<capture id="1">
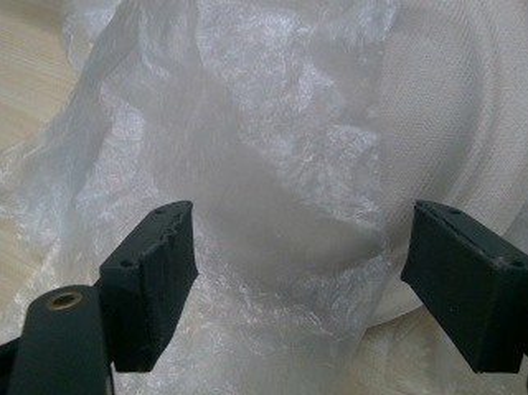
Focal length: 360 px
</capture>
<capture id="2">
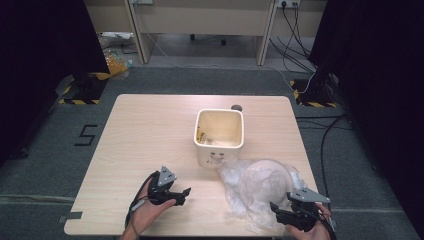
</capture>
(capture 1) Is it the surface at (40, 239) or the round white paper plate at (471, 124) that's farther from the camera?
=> The surface at (40, 239) is further away.
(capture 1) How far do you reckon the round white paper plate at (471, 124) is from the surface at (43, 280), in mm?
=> Best guess: 193mm.
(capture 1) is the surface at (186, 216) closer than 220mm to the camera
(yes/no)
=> Yes
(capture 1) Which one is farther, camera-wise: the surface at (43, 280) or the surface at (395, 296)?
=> Farther: the surface at (43, 280)
